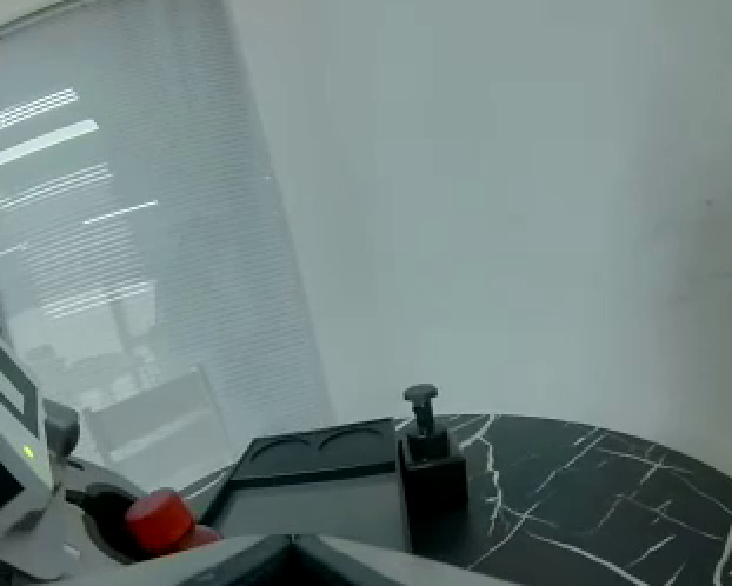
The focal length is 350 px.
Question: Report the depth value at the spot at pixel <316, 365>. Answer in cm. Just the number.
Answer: 123.9

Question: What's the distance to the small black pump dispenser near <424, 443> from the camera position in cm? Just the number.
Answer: 36.3

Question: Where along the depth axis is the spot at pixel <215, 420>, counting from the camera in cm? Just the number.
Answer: 88.2

